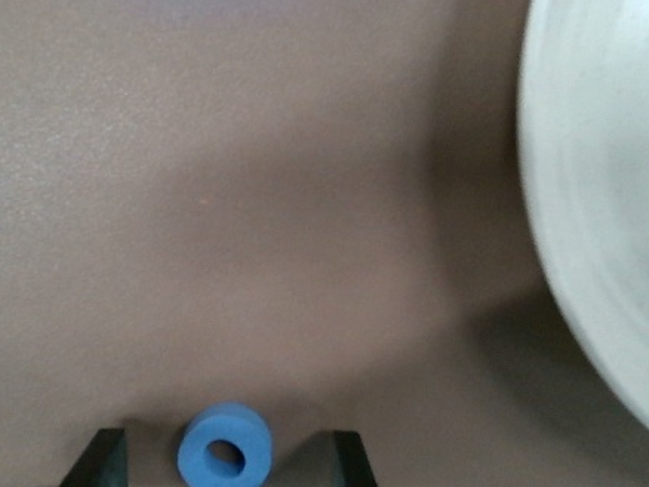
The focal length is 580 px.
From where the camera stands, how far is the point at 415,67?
0.14 m

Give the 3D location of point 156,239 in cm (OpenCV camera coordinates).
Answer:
(-4.3, -0.1, 14.5)

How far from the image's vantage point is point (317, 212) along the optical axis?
0.481 ft

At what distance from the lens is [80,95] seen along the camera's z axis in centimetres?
13.8

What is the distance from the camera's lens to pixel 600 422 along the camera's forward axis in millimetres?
160

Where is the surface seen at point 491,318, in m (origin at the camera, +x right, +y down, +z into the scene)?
(0.043, 0.020, 0.153)

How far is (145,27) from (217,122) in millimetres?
29

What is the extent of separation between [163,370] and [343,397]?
0.05 metres

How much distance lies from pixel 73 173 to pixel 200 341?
2.14 inches

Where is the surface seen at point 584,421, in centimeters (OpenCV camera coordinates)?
(6.9, 4.8, 15.9)

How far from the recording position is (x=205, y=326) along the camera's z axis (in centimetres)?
14.9

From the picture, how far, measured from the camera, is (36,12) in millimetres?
135

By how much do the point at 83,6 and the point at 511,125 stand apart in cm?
10.9

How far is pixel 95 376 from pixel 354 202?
0.273 ft

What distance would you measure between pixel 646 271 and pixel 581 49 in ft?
0.19

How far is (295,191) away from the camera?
14.6 centimetres

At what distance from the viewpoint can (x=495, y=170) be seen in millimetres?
148

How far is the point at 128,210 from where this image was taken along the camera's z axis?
143 millimetres
